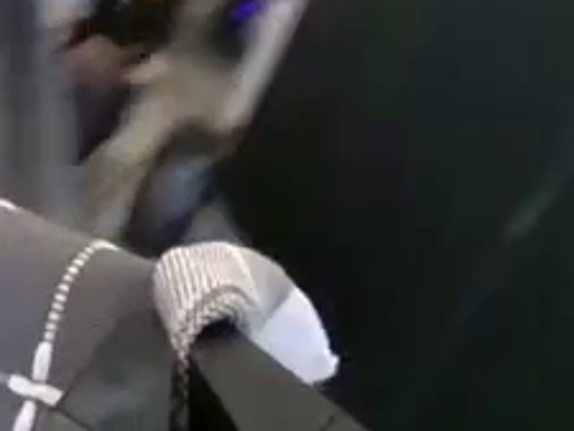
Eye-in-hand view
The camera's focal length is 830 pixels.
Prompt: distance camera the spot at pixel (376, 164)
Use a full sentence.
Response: The image puts the spot at pixel (376, 164) at a depth of 2.50m.

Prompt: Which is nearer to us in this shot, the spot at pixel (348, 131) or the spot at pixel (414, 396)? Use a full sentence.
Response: Measured from the camera, the closer of the spot at pixel (348, 131) and the spot at pixel (414, 396) is the spot at pixel (414, 396).

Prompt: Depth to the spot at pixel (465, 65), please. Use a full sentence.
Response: The z-distance from the camera to the spot at pixel (465, 65) is 2.33m.

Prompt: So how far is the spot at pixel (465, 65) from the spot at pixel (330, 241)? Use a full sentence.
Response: The actual distance between the spot at pixel (465, 65) and the spot at pixel (330, 241) is close to 0.63m.

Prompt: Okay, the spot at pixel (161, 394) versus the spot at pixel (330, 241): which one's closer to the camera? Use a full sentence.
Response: Measured from the camera, the closer of the spot at pixel (161, 394) and the spot at pixel (330, 241) is the spot at pixel (161, 394).

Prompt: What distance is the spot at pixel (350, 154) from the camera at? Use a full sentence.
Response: The spot at pixel (350, 154) appears at a camera distance of 2.61m.

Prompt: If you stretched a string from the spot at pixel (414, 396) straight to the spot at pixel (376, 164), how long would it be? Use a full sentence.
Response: The spot at pixel (376, 164) lies at a distance from the spot at pixel (414, 396) of about 0.68m.

